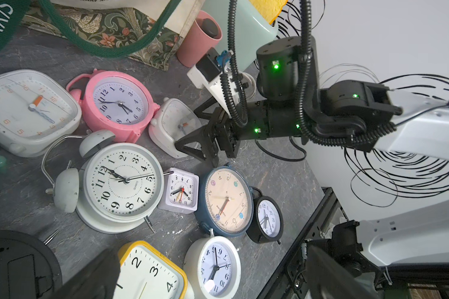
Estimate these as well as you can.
Toward the pink cup, the white alarm clock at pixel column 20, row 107 must move in the image in this vertical direction: up.
Moving the pink cup over to the white alarm clock requires a horizontal shift in the frame to the left.
the depth move for the pink cup to reach the white alarm clock, relative to the camera, is closer
